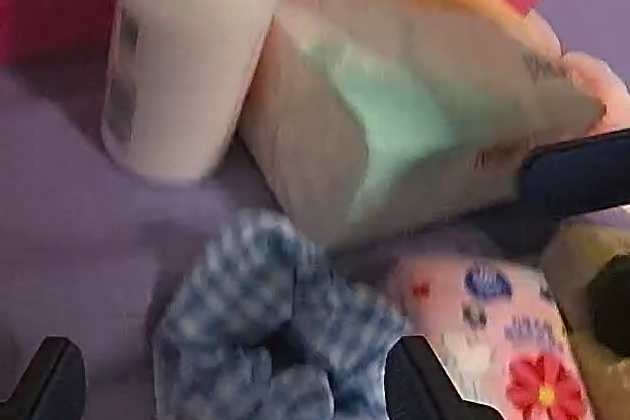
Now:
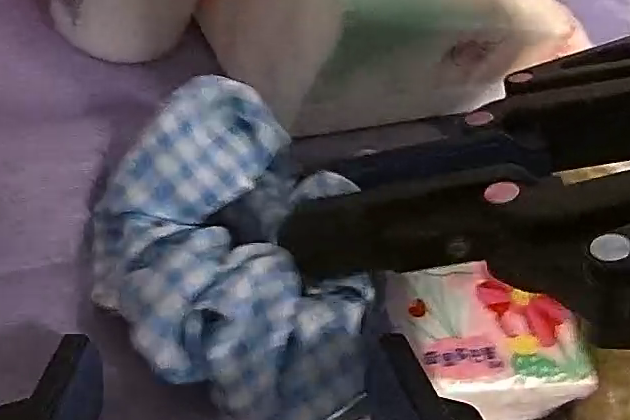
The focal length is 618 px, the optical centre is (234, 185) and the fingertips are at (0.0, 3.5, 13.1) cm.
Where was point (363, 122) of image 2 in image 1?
[400, 228]
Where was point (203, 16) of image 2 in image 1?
[245, 132]
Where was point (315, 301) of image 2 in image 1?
[345, 419]
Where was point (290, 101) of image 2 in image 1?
[328, 218]
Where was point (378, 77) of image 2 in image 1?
[412, 189]
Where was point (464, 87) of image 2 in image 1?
[496, 185]
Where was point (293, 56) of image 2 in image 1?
[329, 176]
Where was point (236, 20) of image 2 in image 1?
[276, 137]
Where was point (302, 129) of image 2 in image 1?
[339, 247]
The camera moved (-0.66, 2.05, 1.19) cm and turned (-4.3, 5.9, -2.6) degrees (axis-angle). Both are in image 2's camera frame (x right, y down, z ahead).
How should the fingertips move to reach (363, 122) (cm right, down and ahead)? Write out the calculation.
In image 1: (400, 228)
Lens distortion: small
Without the rotation = (400, 228) rotated by (4.3, -5.9, 2.6) degrees = (332, 187)
Shift in y = 187 - 122 = 65 px
Pixels from centre = 187 - 185 = 2 px
Depth = (focal length · move down - pixels from centre · move ahead) / shift = (618 · 2.05 - 2 · 1.19) / 65 = (1266.9 - 2.38) / 65 = 1264.52 / 65 = 19.5 cm
Right of the camera = (x - centre x) · depth / focal length = (363 - 234) · 19.5 / 618 = 4.1 cm
Down from the camera = (y - centre y) · depth / focal length = (122 - 185) · 19.5 / 618 = -2.0 cm
From the fingertips = (right, down, depth) - fingertips = (4.1, -2.0, 19.5) - (0.0, 3.5, 13.1) = (4.1, -5.5, 6.4) cm
Would closing now pinch that exact spot? no
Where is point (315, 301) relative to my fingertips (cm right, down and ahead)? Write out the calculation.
In image 1: (345, 419)
Lens distortion: too large to triangulate
Depth ≈ 12.1 cm
Right of the camera = (x - centre x) · depth / focal length = (315 - 234) · 12.1 / 618 = 1.6 cm
Down from the camera = (y - centre y) · depth / focal length = (301 - 185) · 12.1 / 618 = 2.3 cm
From the fingertips = (right, down, depth) - fingertips = (1.6, 2.3, 12.1) - (0.0, 3.5, 13.1) = (1.6, -1.2, -1.0) cm
Would closing now pinch that exact spot? maybe
